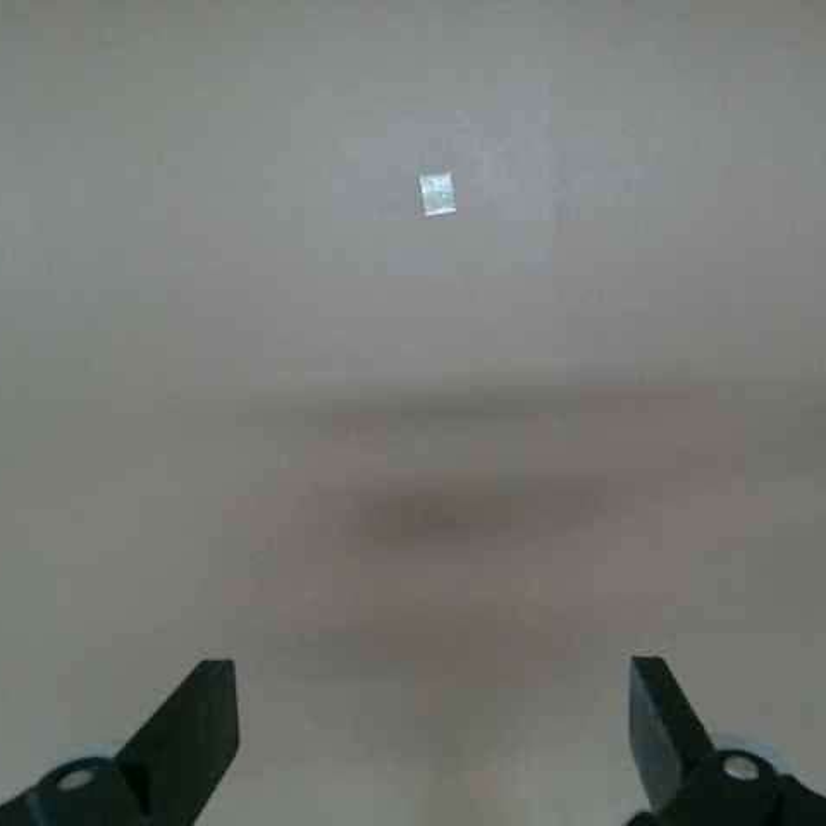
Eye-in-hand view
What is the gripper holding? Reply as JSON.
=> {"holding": null}
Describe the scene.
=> A plain, greyish-beige surface fills the view, with soft shadows across its middle. A small, shiny, pale square-shaped piece lies on it toward the top. Two dark gripper fingers reach in from the bottom corners.
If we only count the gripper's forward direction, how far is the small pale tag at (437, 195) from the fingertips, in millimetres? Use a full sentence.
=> Depth-wise, along the approach, the small pale tag at (437, 195) lies in front of the fingers by 375mm.
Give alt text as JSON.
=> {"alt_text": "Open black gripper fingers above a plain greyish surface with a small shiny pale square on it"}
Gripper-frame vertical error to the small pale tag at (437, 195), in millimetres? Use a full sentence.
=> Looking through the wrist camera, the vertical separation between the gripper's forward line and the small pale tag at (437, 195) is 206mm up.
